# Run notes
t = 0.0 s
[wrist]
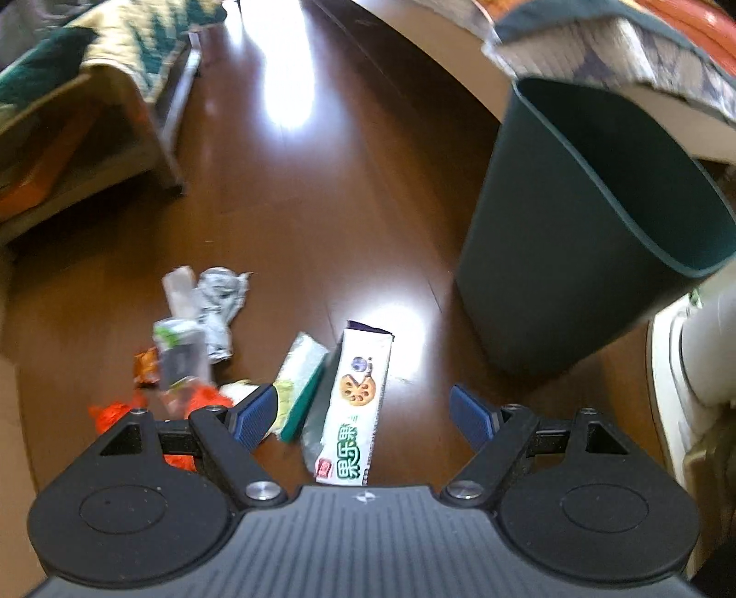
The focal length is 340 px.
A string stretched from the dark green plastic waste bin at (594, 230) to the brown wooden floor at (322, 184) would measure 43.7 centimetres.
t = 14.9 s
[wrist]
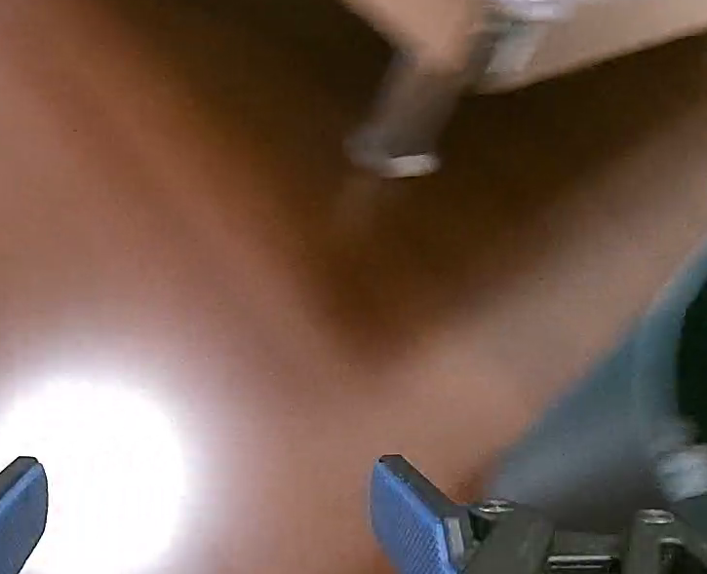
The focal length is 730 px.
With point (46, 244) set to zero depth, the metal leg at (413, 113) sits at 13.8 centimetres.
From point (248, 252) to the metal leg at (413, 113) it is 18.9 centimetres.
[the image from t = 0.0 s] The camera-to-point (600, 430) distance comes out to 7.7 centimetres.
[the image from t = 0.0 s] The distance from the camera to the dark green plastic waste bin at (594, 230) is 17.7 centimetres.
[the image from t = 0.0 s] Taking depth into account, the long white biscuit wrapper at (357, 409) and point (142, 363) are 27.4 centimetres apart.
